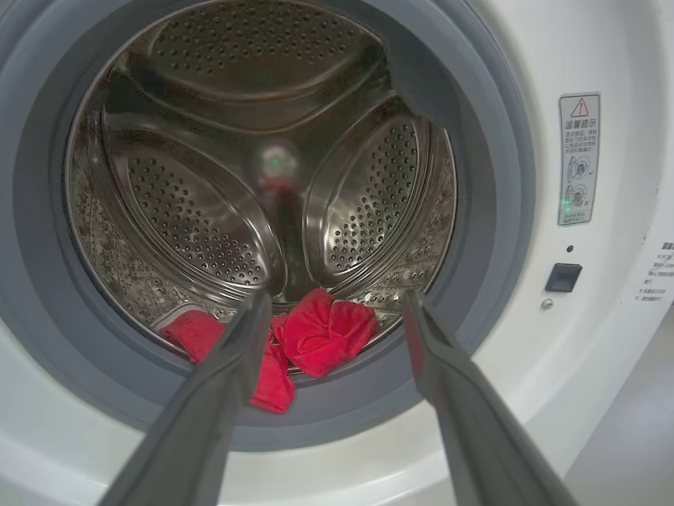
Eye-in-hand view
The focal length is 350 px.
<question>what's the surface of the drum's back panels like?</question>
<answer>they're shiny metal dotted with lots of small round holes.</answer>
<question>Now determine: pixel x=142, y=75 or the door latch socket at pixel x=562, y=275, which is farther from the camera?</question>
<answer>pixel x=142, y=75</answer>
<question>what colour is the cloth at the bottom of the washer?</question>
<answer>bright red</answer>
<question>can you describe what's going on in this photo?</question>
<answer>a front-loading washing machine is open, and the camera is looking into its metal drum. some bunched-up fabric sits at the bottom near the opening, with two gripper fingers reaching in towards it. a warning label is stuck on the machine's front to the right of the opening.</answer>
